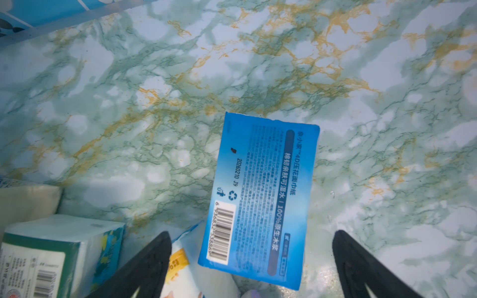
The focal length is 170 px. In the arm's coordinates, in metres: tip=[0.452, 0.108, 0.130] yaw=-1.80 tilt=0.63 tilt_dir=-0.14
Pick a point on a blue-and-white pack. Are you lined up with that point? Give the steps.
Blue-and-white pack: pixel (256, 229)
Where the gripper would land if it went straight down: (251, 219)
Offset right in the picture ≈ 0.004 m
Offset up in the picture ≈ -0.007 m
Picture right, in the arm's axes = (cos(yaw), sin(yaw)) = (cos(-1.80), sin(-1.80)) = (-0.227, -0.974)
Picture up, in the arm's axes = (-sin(yaw), cos(yaw)) = (0.974, -0.227)
Move = offset right × picture right + offset up × picture up = 0.004 × (-0.227, -0.974) + (-0.007) × (0.974, -0.227) = (-0.008, -0.002) m
Target = tip + move = (0.452, 0.108) + (-0.008, -0.002) = (0.444, 0.106) m
Distance to move = √((-0.008)² + (-0.002)²) = 0.008 m
Lined up (within 0.02 m)? 0.008 < 0.02, so yes
